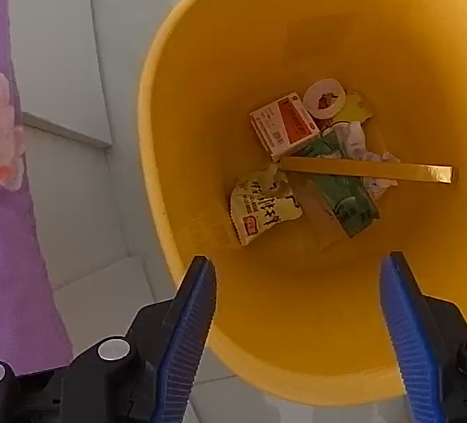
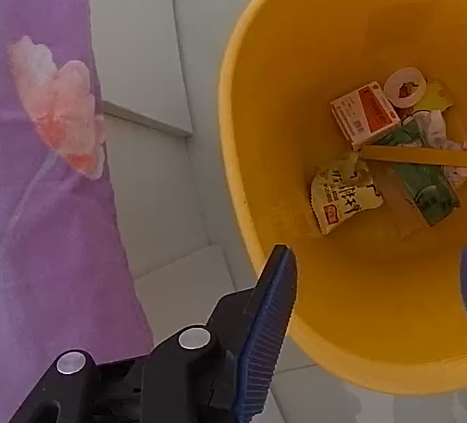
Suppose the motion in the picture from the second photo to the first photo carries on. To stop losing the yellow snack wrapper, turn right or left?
left

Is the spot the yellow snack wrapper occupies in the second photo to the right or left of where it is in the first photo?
right

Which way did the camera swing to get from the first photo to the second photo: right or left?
left

